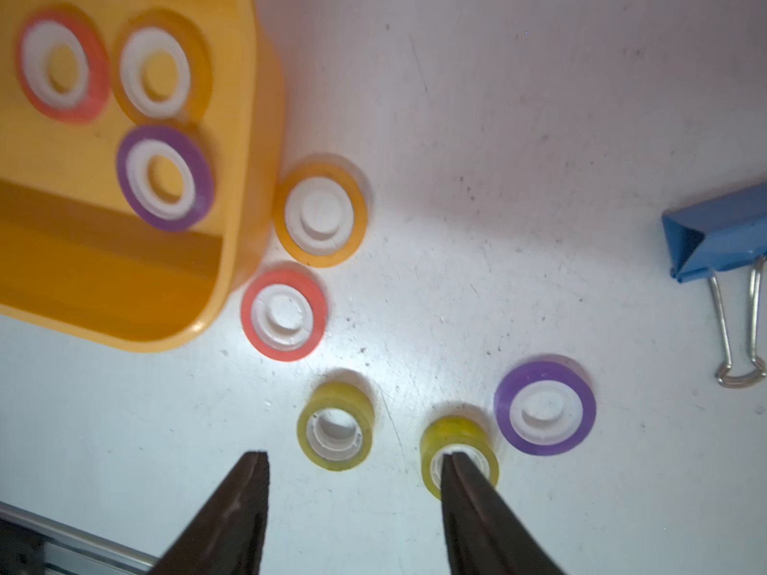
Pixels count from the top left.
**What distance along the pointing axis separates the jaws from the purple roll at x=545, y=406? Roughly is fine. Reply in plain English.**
Approx. 9 centimeters.

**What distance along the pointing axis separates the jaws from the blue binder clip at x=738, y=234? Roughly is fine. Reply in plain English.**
Approx. 8 centimeters.

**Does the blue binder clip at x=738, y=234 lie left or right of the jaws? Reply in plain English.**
Easy: right.

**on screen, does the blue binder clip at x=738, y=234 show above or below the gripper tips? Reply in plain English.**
The blue binder clip at x=738, y=234 appears above the gripper tips in the camera image.

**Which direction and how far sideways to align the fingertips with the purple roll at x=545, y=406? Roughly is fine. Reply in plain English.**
It's 11 centimeters to the right.

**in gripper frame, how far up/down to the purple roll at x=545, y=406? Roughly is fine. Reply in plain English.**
The TCP, moving up or down in the end effector's frame to center on the purple roll at x=545, y=406, needs to go 6 centimeters down.

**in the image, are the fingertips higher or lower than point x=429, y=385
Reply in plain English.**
In the image, the fingertips appear lower than point x=429, y=385.

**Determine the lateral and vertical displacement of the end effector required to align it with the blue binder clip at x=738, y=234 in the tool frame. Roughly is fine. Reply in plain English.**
You'd move 17 centimeters to the right and 4 centimeters up.

